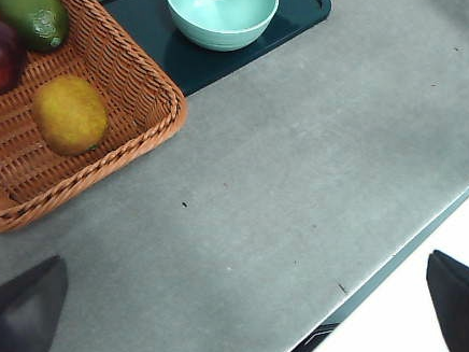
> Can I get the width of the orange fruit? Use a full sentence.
Edge to edge, the orange fruit spans 0.058 m.
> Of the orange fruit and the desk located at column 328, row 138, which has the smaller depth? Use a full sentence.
The nearer to the camera, of the orange fruit and the desk, is the orange fruit.
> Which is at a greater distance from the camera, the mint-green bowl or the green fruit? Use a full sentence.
Between the mint-green bowl and the green fruit, the more distant from the lens is the mint-green bowl.
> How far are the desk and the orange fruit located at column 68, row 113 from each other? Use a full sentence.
The distance of the desk from the orange fruit is about 0.254 m.
